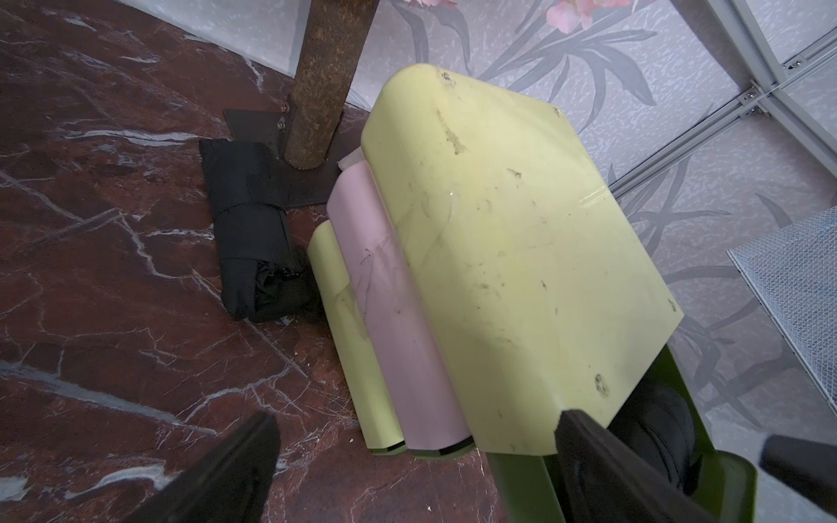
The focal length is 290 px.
> Consider the yellow box at (497, 226). Is the brown post at (321, 67) to its right or its left in the image? Format: JSON
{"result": "left"}
> Gripper should back off from the brown post at (321, 67). Down or up in the image? Format: JSON
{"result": "down"}
> Does sliding the brown post at (321, 67) across to the yellow box at (497, 226) bring it closer to the camera or take it farther from the camera? Format: JSON
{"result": "closer"}
